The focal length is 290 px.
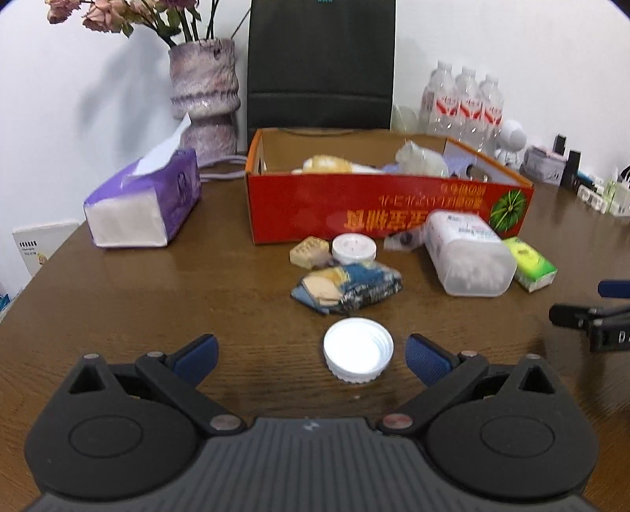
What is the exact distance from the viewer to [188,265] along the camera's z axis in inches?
10.25

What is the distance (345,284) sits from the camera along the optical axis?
21.4 cm

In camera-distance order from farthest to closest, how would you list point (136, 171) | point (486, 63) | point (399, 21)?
point (486, 63), point (399, 21), point (136, 171)

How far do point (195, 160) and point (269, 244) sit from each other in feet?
0.572

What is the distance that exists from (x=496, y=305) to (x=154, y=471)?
0.852 ft

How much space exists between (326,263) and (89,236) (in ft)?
1.032

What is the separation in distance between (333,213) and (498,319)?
0.575ft

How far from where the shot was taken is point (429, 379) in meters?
0.113

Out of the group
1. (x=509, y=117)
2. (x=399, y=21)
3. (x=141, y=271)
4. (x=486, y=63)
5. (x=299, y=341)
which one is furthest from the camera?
(x=509, y=117)

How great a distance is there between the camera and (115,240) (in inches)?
10.65

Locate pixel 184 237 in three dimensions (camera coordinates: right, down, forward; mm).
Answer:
(-140, -30, 301)

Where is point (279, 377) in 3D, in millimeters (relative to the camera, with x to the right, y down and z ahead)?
(-20, 69, 170)

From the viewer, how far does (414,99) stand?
21.94 inches

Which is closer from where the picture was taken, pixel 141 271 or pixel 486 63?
pixel 141 271

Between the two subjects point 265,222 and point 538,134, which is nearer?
point 265,222

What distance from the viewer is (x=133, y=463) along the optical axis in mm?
39

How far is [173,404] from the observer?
0.066m

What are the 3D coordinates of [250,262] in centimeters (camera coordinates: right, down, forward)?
(-5.6, -0.2, 26.4)

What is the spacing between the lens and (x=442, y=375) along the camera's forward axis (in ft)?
0.334

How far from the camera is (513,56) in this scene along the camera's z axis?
1.510 feet

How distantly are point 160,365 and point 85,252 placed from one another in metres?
0.302

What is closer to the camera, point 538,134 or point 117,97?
point 117,97

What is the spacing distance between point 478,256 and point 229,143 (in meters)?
0.490
